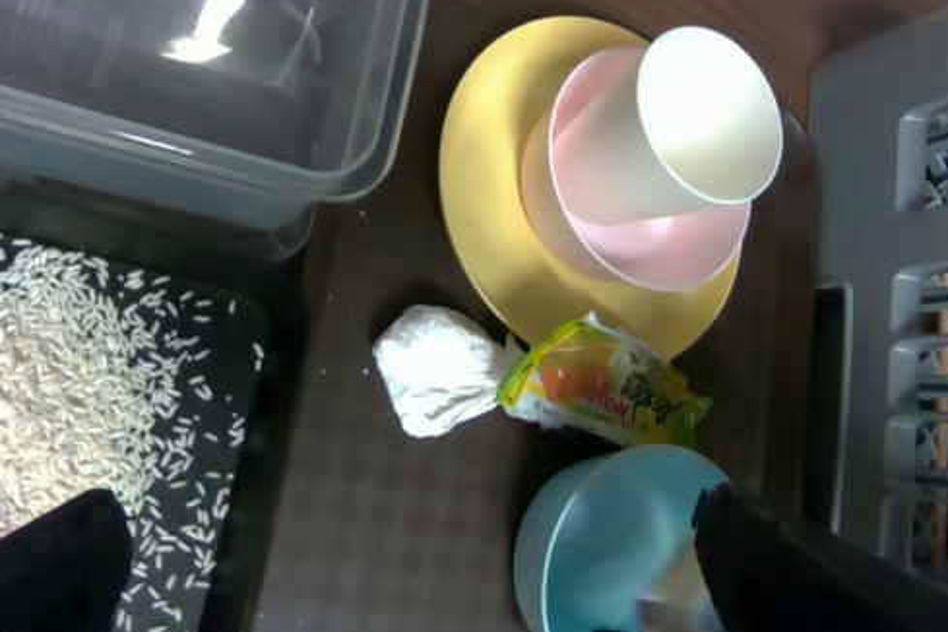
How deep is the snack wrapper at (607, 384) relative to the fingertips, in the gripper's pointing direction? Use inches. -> 6.7
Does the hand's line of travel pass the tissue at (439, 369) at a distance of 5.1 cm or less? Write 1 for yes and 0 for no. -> 0
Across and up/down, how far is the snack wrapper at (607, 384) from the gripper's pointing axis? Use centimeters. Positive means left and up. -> [-9.1, -9.0]
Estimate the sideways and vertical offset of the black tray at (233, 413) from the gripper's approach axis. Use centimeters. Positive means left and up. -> [+7.2, -8.7]
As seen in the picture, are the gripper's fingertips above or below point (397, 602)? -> above
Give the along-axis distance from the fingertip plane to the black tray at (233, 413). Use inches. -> 5.7
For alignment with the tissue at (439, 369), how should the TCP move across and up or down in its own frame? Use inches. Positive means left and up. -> [-0.5, -2.9]
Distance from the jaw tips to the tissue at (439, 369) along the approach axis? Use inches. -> 6.2
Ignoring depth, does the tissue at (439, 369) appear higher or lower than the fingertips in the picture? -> higher
